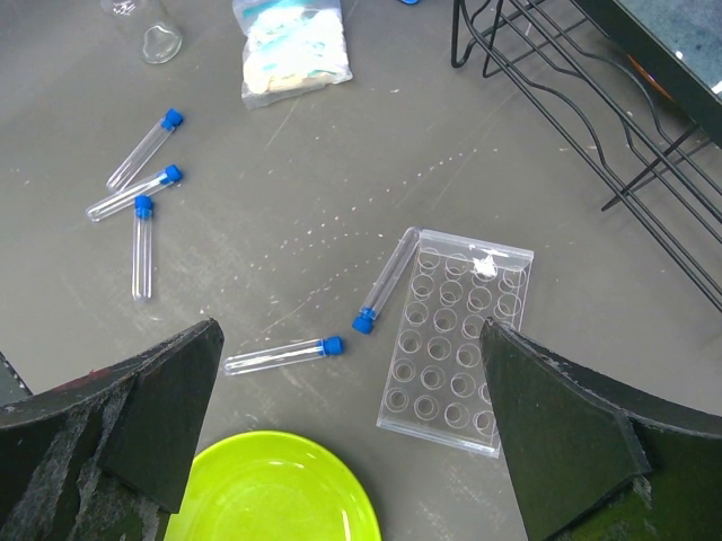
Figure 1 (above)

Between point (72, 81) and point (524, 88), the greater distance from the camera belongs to point (72, 81).
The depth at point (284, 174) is 36.1 cm.
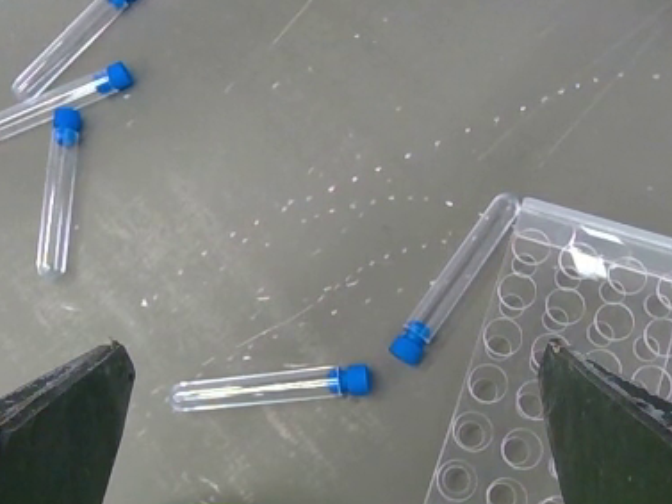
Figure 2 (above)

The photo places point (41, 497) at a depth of 10.7 cm.
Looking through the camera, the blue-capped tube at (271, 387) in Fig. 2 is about 30.6 cm away.
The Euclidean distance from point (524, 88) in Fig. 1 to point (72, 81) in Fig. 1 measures 40.2 cm.
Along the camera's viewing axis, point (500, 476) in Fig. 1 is 28.7 cm out.
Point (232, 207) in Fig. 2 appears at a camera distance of 33.6 cm.
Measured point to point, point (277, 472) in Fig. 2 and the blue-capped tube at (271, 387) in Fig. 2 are 3.6 cm apart.
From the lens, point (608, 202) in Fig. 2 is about 30.9 cm away.
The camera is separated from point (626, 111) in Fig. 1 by 34.4 cm.
